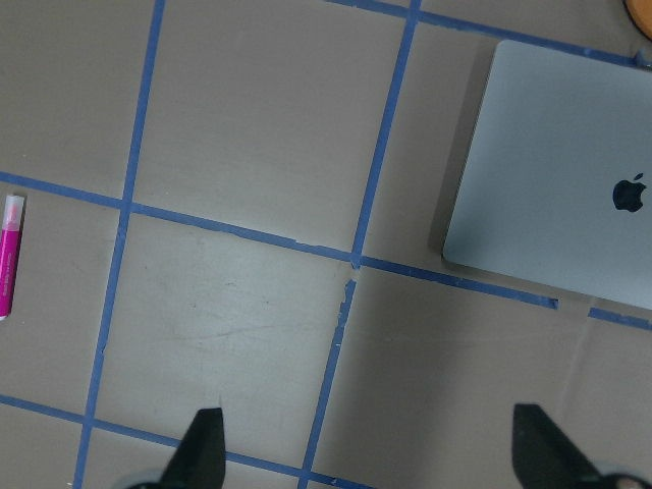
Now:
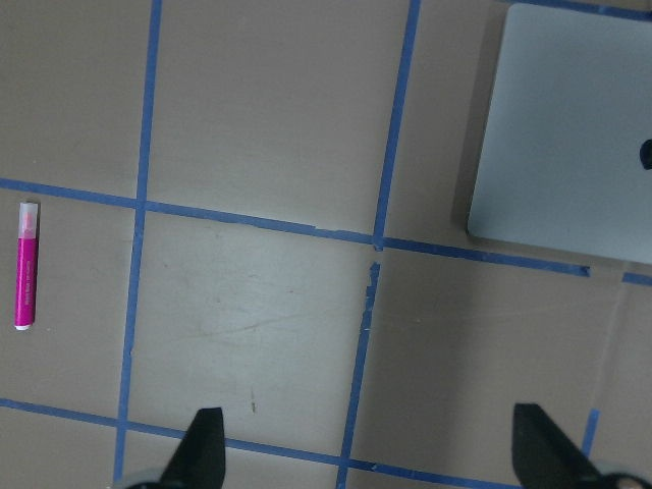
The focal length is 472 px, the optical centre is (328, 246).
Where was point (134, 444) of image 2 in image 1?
[99, 443]
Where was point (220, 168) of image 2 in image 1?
[207, 176]
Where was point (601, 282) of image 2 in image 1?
[569, 316]
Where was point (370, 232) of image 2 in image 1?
[348, 250]
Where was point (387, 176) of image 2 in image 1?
[369, 197]
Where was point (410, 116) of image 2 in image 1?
[394, 141]
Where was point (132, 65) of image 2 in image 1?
[129, 70]
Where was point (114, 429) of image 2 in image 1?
[80, 426]
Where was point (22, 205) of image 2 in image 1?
[9, 197]
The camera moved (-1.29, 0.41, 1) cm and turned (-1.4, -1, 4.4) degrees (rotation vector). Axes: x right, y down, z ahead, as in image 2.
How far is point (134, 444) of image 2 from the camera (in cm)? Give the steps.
In image 1: (99, 443)
Lens distortion: small
Without the rotation = (99, 443) rotated by (1.4, 1, -4.4) degrees = (126, 444)
Shift in x = 126 - 134 = -8 px, too small to triangulate
Depth by eye ≈ 51.7 cm
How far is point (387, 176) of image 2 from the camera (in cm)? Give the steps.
In image 1: (369, 197)
Lens distortion: small
Without the rotation = (369, 197) rotated by (1.4, 1, -4.4) degrees = (373, 182)
Shift in x = 373 - 387 = -14 px
Pixels from centre = 373 - 328 = 45 px
Depth = (focal length · move right - pixels from centre · move ahead) / shift = (472 · (-1.29) - 45 · 1) / (-14) = (-608.88 - 45) / (-14) = -653.88 / (-14) = 46.7 cm
